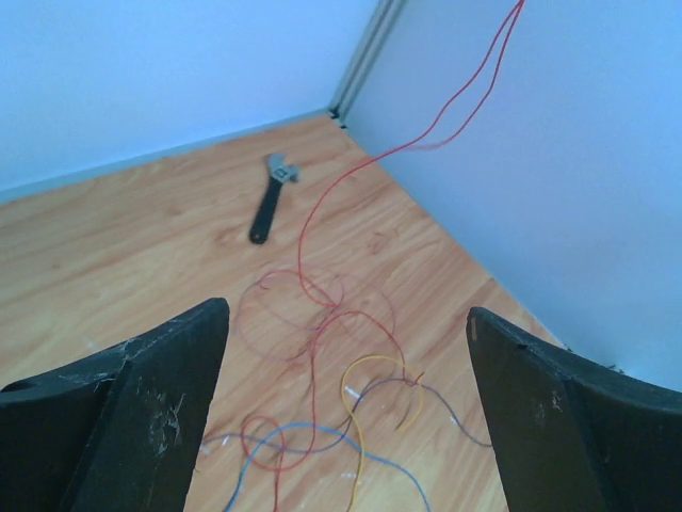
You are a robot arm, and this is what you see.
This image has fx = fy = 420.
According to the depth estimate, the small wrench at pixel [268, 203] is 60.7 cm from the camera.
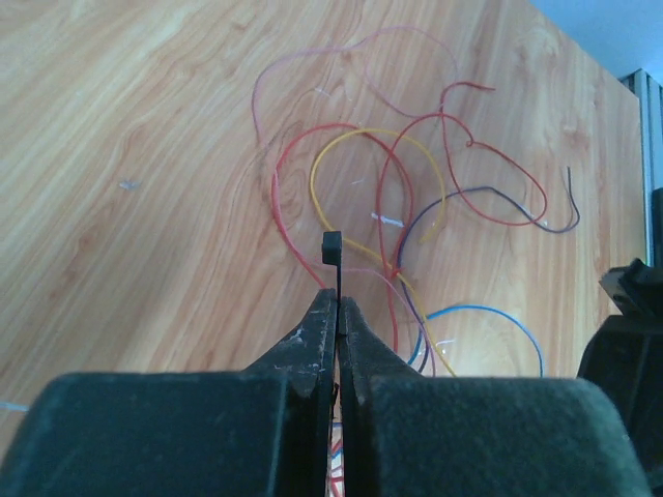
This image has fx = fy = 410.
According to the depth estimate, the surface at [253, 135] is 25.4 cm from the camera.
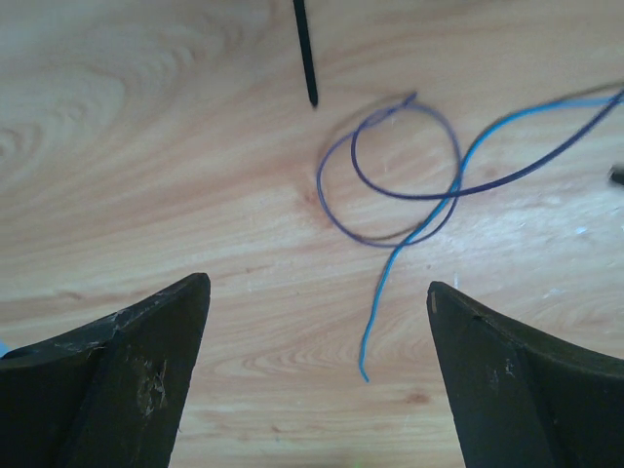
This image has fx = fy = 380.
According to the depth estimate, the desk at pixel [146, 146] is 21.7 cm from the camera.
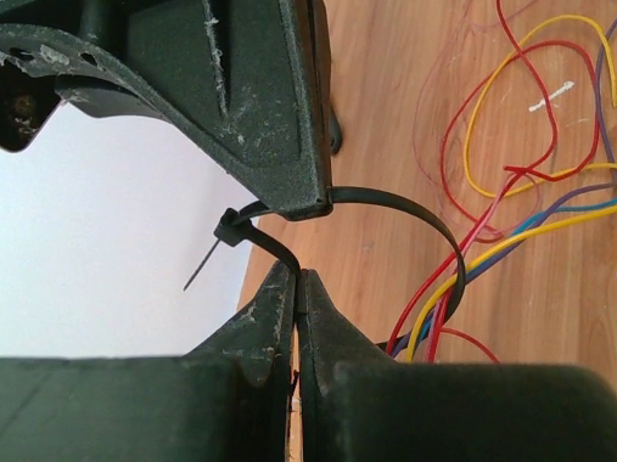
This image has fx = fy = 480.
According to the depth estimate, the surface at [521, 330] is 22.4 cm from the camera.
